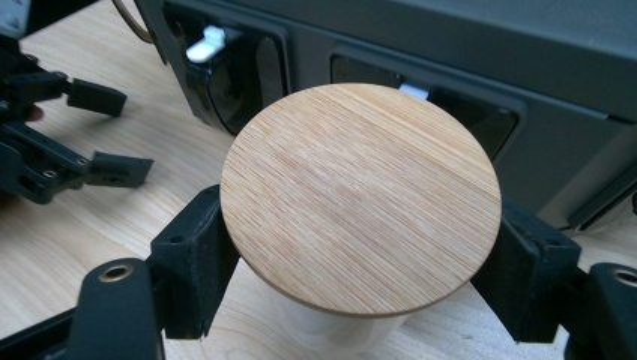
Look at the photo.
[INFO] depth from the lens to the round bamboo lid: 7 cm
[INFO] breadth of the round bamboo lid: 6 cm
